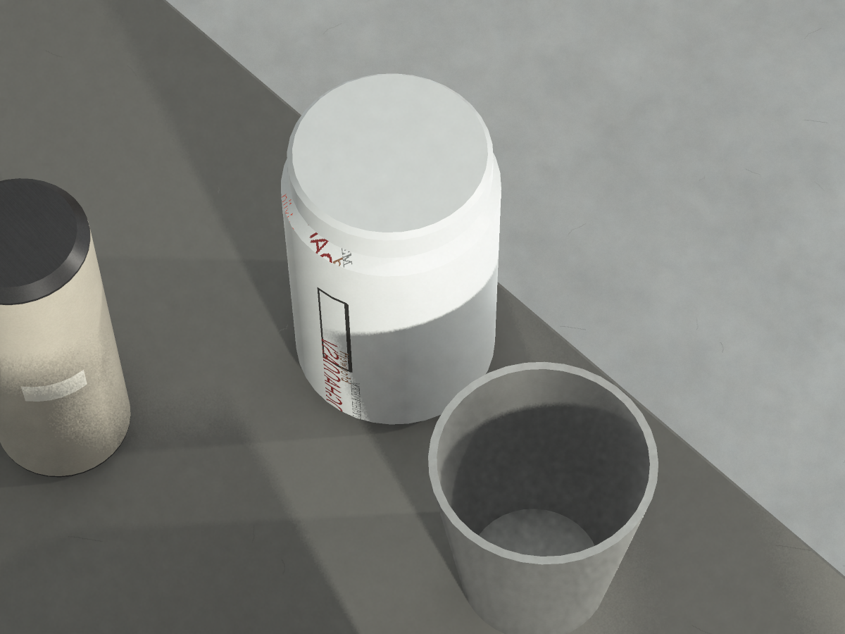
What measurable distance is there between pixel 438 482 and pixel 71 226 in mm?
156

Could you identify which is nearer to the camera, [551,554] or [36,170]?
[551,554]

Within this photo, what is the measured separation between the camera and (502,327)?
0.936m

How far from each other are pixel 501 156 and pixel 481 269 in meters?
0.930

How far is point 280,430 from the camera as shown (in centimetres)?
91.1

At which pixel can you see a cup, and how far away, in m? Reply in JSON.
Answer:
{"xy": [541, 492], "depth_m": 0.879}

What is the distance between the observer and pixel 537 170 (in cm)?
175.9

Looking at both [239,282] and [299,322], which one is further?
[239,282]

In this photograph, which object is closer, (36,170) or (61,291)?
(61,291)

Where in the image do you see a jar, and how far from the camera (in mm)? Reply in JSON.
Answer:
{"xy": [392, 246], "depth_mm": 805}

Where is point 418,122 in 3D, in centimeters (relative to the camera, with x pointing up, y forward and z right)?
(7.0, 82.7, -0.1)

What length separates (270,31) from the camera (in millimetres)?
1833

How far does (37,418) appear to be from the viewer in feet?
2.811

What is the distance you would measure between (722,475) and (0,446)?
0.935 feet

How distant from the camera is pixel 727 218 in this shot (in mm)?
1734

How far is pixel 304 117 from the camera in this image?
32.61 inches

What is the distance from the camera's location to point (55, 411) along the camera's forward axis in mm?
853

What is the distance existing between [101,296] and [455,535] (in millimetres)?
156

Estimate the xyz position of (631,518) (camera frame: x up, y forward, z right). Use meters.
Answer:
(-0.069, 0.790, 0.072)
